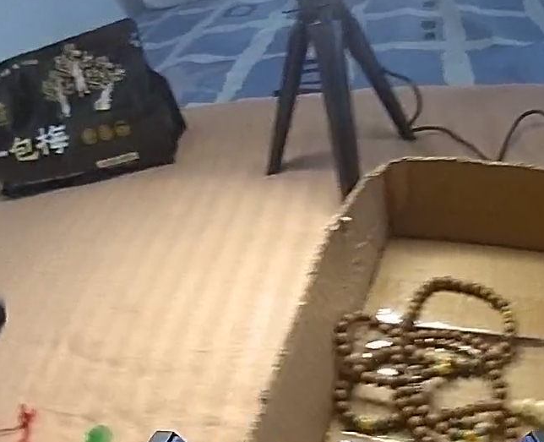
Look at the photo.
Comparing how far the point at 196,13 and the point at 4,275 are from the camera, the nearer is the point at 4,275.
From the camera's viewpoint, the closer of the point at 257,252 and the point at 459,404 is the point at 459,404.
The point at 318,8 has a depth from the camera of 34.0 centimeters.
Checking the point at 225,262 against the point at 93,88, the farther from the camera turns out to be the point at 93,88.
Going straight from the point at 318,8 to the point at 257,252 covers 18.2 centimeters.
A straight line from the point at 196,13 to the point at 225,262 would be 79.5 centimeters long.
